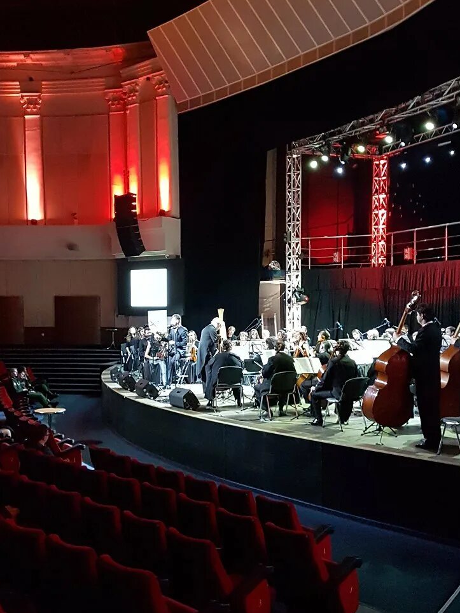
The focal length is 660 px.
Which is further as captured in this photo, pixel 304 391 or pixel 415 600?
pixel 304 391

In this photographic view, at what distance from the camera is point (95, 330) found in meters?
20.8

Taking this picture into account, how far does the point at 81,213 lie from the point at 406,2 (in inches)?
496

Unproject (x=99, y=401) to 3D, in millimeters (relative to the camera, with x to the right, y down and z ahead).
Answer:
(-3202, 2327, 15975)

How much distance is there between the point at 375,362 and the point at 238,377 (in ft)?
9.05

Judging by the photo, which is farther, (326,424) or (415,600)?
(326,424)

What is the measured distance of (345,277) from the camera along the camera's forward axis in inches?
694

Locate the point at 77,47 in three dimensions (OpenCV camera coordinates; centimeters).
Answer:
(-455, -775, 1972)

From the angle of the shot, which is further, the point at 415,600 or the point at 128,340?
the point at 128,340

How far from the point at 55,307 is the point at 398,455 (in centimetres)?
1609

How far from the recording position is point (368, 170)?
21.5m

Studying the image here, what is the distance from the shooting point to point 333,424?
8.84 metres

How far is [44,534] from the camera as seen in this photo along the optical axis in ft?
11.6

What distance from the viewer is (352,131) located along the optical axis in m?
16.4

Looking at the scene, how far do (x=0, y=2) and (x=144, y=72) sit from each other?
4284 millimetres

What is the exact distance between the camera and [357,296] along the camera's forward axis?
17355 mm

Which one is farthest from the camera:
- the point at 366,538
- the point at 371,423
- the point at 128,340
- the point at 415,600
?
the point at 128,340

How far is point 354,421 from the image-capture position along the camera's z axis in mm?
9198

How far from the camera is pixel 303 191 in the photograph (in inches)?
860

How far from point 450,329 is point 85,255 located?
39.6 ft

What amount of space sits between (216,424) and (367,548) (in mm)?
2988

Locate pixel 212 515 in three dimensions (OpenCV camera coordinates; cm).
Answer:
(-12, 136, 423)

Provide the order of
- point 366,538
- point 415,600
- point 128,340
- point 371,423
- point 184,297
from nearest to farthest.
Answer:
point 415,600
point 366,538
point 371,423
point 128,340
point 184,297
